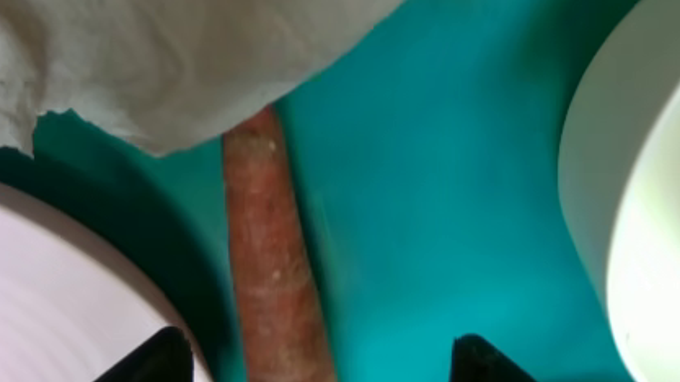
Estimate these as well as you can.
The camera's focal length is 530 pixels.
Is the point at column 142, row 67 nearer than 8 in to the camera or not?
Yep
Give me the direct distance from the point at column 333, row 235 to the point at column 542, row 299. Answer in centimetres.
6.8 cm
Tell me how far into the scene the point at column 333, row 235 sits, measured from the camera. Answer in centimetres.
14.7 cm
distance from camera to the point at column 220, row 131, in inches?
4.3 in
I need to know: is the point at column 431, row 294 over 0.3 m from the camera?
Nope
